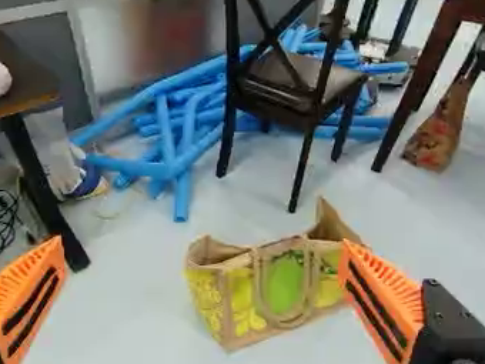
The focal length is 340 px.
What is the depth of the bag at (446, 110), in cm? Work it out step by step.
Physical size ≈ 46.5 cm
Opposite edges: (421, 168), (461, 78)
Size in the image = √((461 − 421)² + (168 − 78)²) = 98 px
Depth = focal length × physical size ÷ size in the image = 340 × 46.5 ÷ 98 = 161.3 cm
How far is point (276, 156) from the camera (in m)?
1.661
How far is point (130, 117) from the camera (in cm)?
169.3
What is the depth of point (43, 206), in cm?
115.2
